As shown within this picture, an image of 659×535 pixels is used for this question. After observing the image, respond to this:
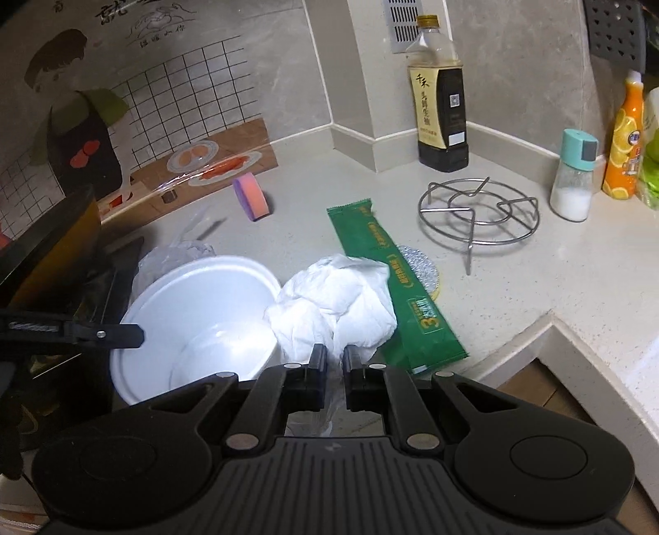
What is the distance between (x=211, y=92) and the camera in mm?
491

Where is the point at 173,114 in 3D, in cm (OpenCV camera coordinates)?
(-31.8, -32.9, 48.6)

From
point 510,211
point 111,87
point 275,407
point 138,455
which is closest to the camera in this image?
point 138,455

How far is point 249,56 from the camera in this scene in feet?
1.555

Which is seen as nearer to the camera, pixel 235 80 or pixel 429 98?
pixel 429 98

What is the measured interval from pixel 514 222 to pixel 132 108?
0.687 metres

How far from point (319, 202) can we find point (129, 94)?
0.450m

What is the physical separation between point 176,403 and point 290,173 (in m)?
0.568

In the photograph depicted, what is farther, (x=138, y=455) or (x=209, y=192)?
(x=209, y=192)

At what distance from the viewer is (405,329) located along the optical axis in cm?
22.0

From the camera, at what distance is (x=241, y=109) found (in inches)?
21.09

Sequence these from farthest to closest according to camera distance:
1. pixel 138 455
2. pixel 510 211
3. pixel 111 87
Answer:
1. pixel 111 87
2. pixel 510 211
3. pixel 138 455

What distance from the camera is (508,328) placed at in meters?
0.232

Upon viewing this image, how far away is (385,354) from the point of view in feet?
0.718

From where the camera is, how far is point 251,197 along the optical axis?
42.7 cm

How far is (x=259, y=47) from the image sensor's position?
0.469m

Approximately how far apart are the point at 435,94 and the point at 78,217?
20.49 inches

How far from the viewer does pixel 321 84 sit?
1.836 ft

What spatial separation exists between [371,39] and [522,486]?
0.534 m

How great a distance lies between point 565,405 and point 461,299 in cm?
17.2

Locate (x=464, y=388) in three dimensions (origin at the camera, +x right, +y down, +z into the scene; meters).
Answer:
(0.038, 0.031, 0.079)

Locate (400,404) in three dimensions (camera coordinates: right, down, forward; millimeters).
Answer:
(17, 31, 70)

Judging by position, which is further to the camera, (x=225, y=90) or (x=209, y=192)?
(x=209, y=192)
